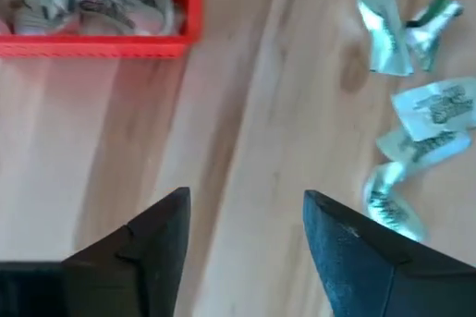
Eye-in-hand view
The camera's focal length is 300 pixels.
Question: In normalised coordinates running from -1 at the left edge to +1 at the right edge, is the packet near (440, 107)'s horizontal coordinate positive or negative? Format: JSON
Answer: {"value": "positive"}

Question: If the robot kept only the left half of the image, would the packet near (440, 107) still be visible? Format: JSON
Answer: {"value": "no"}

